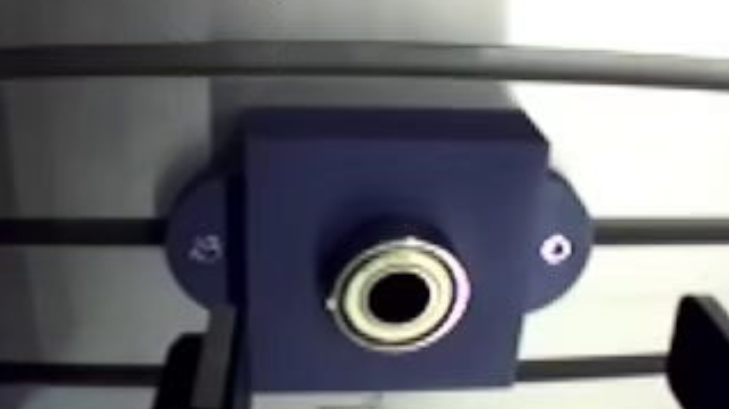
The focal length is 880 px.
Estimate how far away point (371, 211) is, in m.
0.22
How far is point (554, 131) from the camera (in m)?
0.23
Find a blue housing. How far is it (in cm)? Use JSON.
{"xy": [289, 211], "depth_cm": 21.6}
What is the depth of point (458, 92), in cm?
22.9
